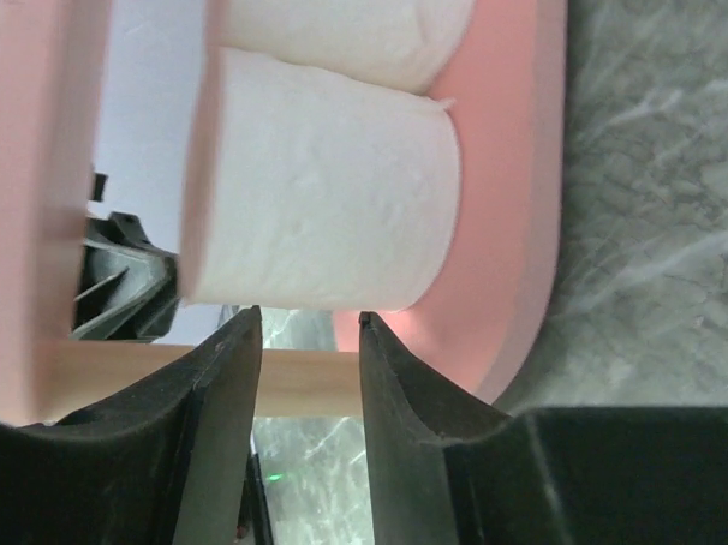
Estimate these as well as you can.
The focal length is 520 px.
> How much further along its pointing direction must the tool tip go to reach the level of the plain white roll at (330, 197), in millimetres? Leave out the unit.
64
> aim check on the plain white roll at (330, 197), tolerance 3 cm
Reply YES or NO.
YES
